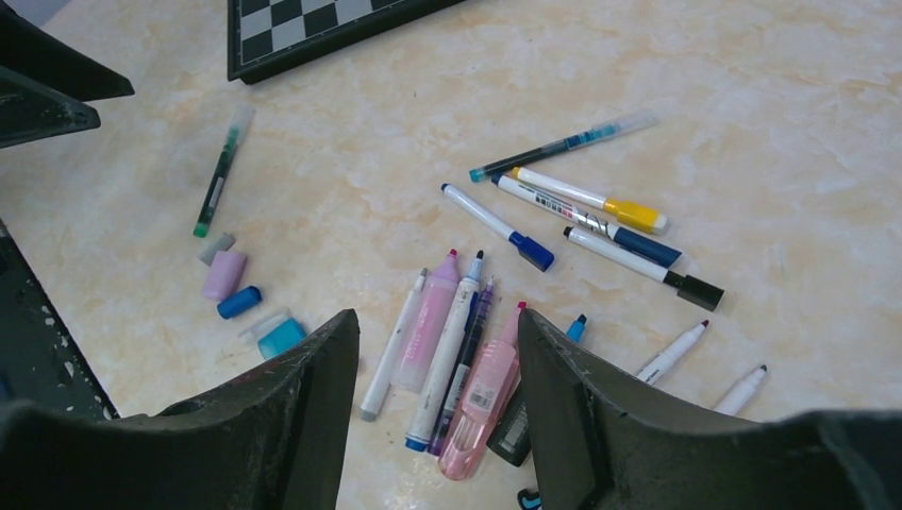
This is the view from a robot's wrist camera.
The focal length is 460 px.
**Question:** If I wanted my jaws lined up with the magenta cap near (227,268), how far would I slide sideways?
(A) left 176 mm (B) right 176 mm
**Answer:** (A) left 176 mm

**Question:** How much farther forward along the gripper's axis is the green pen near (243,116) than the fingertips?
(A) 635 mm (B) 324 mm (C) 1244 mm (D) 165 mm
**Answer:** (B) 324 mm

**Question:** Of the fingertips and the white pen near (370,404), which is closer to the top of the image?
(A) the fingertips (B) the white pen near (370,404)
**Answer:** (A) the fingertips

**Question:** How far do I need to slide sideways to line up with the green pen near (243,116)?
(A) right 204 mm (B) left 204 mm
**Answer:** (B) left 204 mm

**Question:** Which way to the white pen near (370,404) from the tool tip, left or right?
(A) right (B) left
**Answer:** (B) left

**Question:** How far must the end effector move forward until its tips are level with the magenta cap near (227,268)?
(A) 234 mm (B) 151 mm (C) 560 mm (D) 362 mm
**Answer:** (B) 151 mm

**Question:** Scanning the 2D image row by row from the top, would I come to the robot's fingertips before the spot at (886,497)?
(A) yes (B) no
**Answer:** (A) yes

